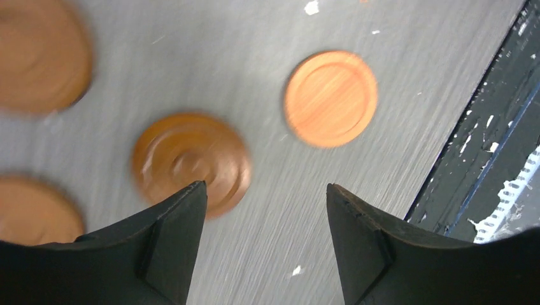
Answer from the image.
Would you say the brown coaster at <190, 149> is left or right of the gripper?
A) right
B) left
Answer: B
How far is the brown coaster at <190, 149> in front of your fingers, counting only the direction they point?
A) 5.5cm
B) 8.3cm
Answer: B
